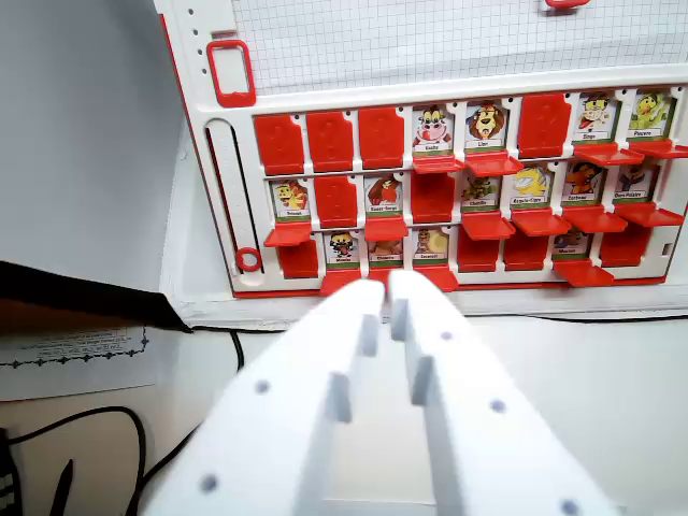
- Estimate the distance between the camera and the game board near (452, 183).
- Roughly 24.2cm
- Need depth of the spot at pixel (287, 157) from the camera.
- Roughly 24.0cm
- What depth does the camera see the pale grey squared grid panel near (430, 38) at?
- Roughly 20.9cm
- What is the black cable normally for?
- It normally carries power or signals to a device.
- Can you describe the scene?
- A white and red board game with small cartoon picture cards sits on a white surface, with some of its red flaps open and others closed. The gripper's pale fingers reach in from the bottom of the view. A dark cable and a sheet of printed paper are off to the left.
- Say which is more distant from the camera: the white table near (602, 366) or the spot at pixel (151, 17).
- The spot at pixel (151, 17)
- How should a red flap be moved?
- Gently, tilting it on its hinge.
